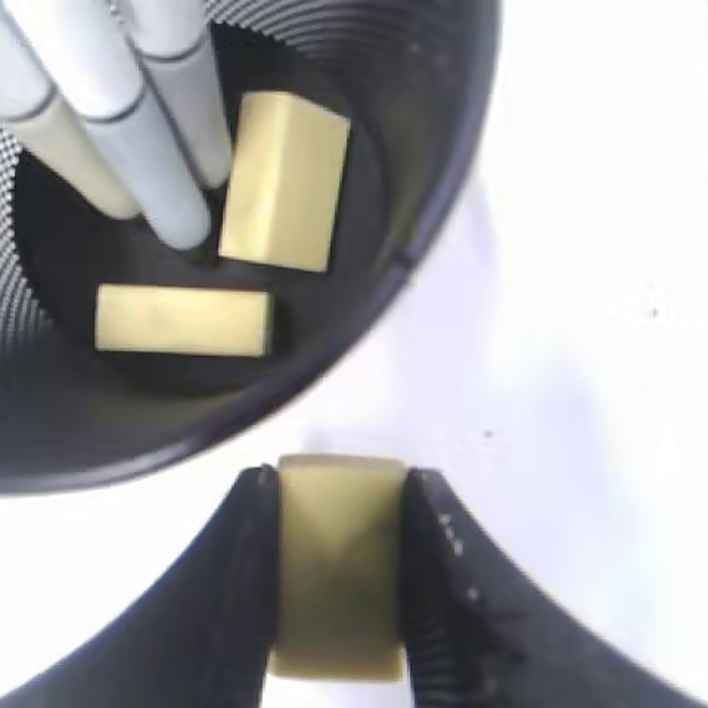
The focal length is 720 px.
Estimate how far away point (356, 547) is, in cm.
11.0
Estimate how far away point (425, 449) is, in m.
0.156
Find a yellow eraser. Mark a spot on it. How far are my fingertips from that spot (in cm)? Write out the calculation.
Where the fingertips would meet: pixel (337, 516), depth ≈ 12.0 cm
Yellow eraser: pixel (285, 183), depth ≈ 13.8 cm
Forward = object depth - fingertip depth = 13.8 - 12.0 = 1.8 cm
Right of the fingertips ≈ -1.0 cm
Down from the fingertips ≈ -5.9 cm
Straight-line distance = sqrt(forward^2 + right^2 + down^2) = sqrt(1.8^2 + (-1.0)^2 + (-5.9)^2) = 6.2 cm
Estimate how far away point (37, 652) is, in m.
0.156
